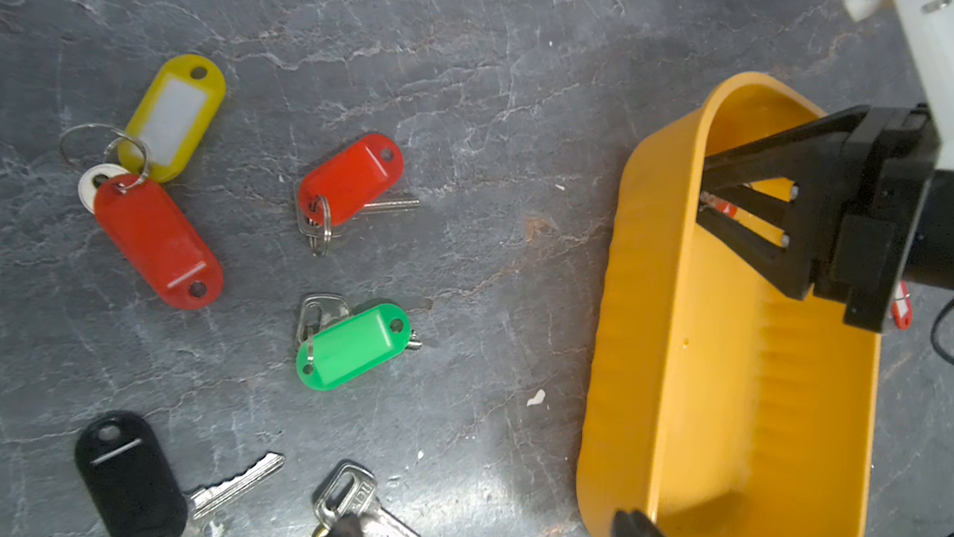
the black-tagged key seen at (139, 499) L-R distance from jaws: Left: 12.2cm.
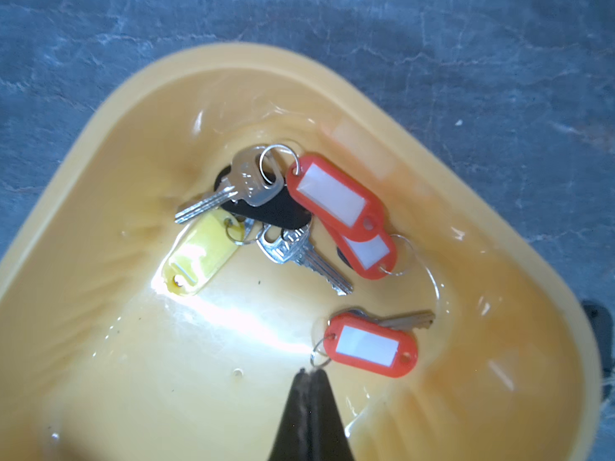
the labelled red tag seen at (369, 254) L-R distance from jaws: Right: 2.7cm.
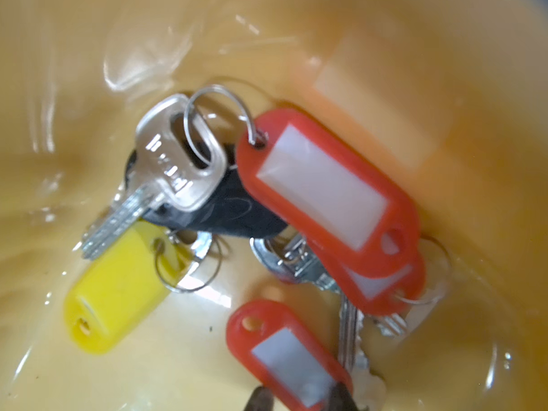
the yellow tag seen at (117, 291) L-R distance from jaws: Left: 5.5cm.
